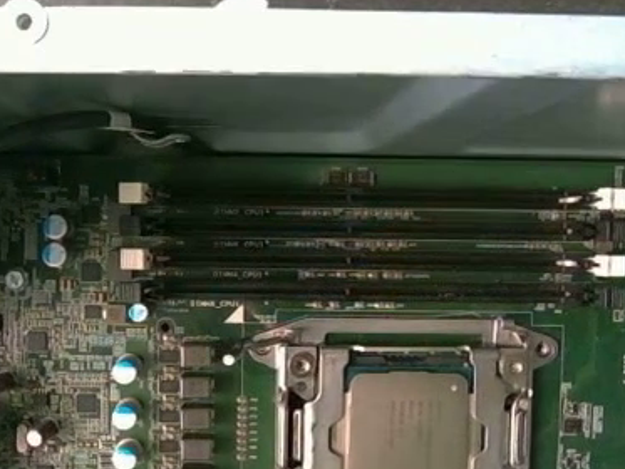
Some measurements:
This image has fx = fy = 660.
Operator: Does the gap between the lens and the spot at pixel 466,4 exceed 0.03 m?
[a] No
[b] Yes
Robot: b
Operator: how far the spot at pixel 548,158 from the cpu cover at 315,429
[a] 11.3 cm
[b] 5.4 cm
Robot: a
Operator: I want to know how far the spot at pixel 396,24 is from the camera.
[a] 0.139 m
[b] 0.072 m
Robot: b
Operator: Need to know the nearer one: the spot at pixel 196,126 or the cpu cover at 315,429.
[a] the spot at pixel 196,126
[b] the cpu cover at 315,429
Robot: a
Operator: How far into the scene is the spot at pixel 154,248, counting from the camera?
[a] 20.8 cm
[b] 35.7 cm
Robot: a
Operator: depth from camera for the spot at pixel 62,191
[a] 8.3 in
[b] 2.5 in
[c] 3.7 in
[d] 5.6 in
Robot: a
